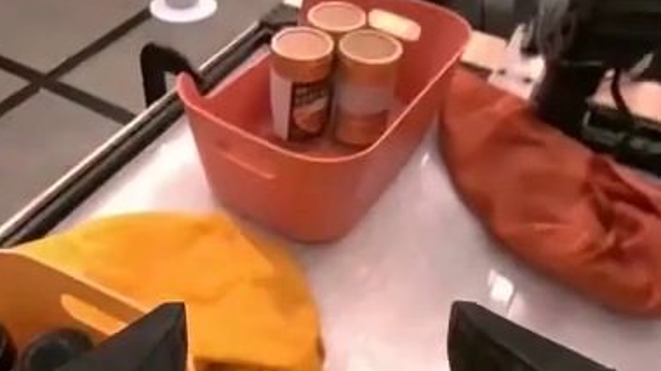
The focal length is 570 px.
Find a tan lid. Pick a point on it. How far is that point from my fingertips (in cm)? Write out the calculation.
Where the fingertips would meet: pixel (324, 332), depth ≈ 11.0 cm
Tan lid: pixel (340, 18), depth ≈ 56.1 cm
Ahead = object depth − fingertip depth = 56.1 − 11.0 = 45.1 cm
Right of the fingertips ≈ 5.8 cm
Down from the fingertips ≈ -23.3 cm
Total distance = √(ahead² + right² + down²) = √(45.1² + 5.8² + (-23.3)²) = 51.1 cm
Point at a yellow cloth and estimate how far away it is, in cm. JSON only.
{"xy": [166, 256], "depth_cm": 45.9}
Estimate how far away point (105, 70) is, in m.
2.167
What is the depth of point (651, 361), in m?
0.441
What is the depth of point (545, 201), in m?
0.514
